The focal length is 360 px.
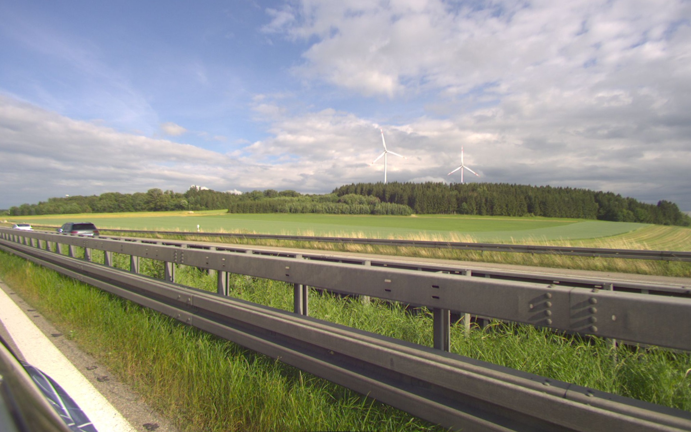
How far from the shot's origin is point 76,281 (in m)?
6.90

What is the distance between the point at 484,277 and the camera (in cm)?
1049

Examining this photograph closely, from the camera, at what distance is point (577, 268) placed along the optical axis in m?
12.7

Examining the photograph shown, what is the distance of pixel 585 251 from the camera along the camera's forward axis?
42.5 ft

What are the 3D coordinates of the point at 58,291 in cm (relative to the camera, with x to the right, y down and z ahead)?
(-500, 132, 637)

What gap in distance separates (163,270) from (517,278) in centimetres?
926

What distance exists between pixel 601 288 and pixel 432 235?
872cm

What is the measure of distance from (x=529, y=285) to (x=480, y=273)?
223cm

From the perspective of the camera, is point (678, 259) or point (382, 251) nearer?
point (678, 259)

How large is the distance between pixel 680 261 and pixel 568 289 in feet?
20.5

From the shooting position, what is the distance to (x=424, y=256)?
16747 millimetres

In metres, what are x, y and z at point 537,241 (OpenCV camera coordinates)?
(7.95, 1.04, 14.42)

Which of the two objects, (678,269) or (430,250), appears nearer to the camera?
(678,269)

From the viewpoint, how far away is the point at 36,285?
6.88 m

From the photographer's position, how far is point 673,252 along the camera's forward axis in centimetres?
1140

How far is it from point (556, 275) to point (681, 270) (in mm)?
4118

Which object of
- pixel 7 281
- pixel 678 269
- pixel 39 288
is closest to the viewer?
pixel 39 288

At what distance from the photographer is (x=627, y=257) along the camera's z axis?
39.8 feet

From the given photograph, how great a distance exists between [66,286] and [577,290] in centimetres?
1059

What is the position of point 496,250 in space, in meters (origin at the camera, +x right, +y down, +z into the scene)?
(6.52, 1.42, 14.99)

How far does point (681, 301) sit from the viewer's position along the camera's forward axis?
7283 mm

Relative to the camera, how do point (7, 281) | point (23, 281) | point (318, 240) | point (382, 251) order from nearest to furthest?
point (23, 281), point (7, 281), point (382, 251), point (318, 240)

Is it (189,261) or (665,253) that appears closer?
(665,253)
